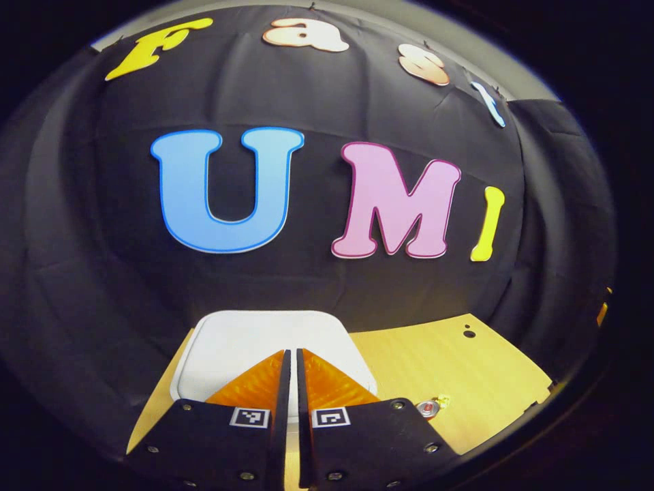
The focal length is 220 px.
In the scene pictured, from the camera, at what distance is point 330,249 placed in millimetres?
529

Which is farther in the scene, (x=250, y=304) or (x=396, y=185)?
(x=250, y=304)

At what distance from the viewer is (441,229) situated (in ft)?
1.84

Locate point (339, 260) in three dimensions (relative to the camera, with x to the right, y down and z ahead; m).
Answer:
(0.032, 0.043, 0.546)

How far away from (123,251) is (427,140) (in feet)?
2.89

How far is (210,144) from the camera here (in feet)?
1.19

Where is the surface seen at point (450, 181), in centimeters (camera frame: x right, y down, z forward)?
(35.1, -19.8, 51.5)

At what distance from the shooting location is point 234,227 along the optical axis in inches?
17.60

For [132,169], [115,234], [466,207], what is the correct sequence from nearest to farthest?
[132,169], [115,234], [466,207]

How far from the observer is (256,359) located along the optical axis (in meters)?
0.21

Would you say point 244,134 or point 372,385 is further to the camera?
point 244,134

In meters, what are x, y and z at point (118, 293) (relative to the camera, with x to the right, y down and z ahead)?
(-0.642, 0.171, 0.429)

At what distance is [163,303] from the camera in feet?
1.61

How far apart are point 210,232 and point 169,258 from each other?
15.0 cm

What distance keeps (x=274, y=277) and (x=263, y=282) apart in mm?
34

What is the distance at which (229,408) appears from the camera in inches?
2.34

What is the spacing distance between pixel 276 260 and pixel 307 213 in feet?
0.49

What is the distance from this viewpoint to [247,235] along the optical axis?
464 millimetres

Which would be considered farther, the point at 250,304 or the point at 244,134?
the point at 250,304

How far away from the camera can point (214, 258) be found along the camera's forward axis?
0.47 meters

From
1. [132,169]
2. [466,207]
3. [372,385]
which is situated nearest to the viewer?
[372,385]

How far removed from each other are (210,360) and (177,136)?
48.1 centimetres

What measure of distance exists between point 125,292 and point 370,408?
742 mm
